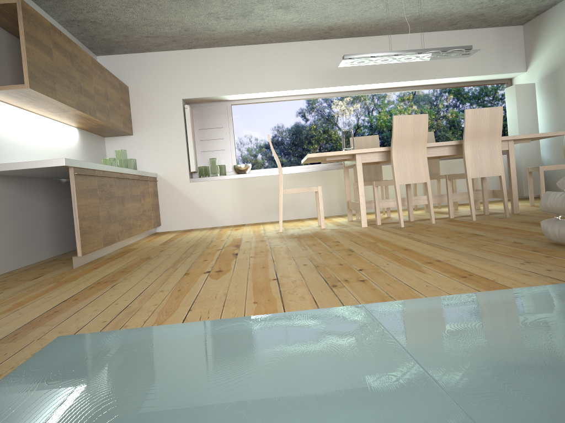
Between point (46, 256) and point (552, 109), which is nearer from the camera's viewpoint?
point (46, 256)

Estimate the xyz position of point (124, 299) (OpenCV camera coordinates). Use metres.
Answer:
(-0.74, 0.49, 2.30)

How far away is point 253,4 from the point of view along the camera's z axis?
526 cm

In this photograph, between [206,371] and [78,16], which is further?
[78,16]

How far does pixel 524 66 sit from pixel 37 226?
21.5ft

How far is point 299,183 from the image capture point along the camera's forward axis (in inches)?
267

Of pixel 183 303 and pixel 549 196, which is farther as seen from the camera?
pixel 549 196

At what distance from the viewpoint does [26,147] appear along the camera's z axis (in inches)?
168

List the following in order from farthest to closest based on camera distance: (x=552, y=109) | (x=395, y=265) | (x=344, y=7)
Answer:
(x=552, y=109)
(x=344, y=7)
(x=395, y=265)

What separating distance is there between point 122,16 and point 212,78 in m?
1.65

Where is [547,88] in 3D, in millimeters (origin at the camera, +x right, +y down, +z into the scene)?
(3528, -1449, 6522)

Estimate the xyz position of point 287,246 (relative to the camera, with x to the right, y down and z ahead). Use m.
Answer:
(0.04, 0.39, 3.79)

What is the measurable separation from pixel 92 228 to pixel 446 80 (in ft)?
17.6

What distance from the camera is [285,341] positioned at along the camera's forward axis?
1.47 m

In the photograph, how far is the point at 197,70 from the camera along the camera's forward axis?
6.68 m

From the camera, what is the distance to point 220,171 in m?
6.89

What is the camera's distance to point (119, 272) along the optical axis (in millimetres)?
3214

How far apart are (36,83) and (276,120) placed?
3929 mm

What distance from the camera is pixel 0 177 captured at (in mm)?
3773

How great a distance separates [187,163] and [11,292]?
4.04 meters

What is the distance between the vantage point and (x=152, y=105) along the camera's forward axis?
21.8 feet

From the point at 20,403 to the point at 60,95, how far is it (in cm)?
351

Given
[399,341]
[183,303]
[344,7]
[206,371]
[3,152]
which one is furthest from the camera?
[344,7]
